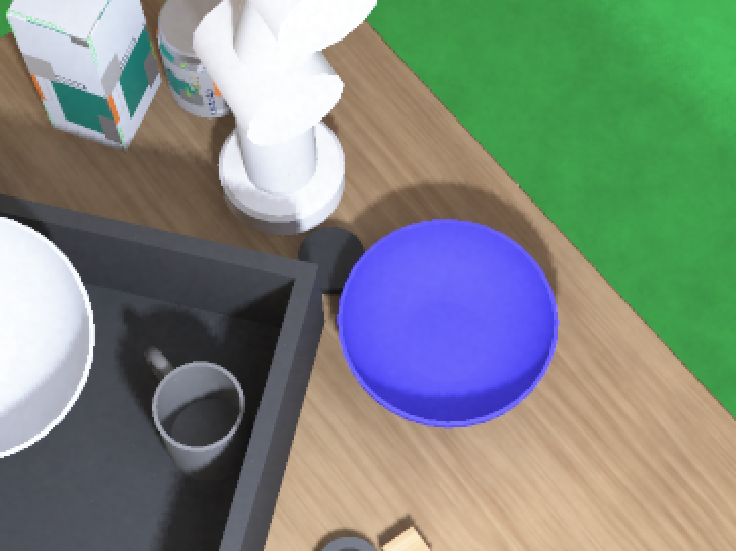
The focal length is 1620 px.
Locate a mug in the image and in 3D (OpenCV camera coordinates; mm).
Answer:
(201, 418), at (-128, 110, 1247)

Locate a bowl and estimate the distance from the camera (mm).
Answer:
[447, 323], 1277 mm

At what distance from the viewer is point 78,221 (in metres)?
1.186

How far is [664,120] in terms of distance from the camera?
2.218m

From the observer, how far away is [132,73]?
1287 mm

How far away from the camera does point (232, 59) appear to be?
1117 mm

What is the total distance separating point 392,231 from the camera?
1310mm

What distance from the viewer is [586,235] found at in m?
2.156

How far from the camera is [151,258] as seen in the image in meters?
1.203

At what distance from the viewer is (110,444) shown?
1.244m
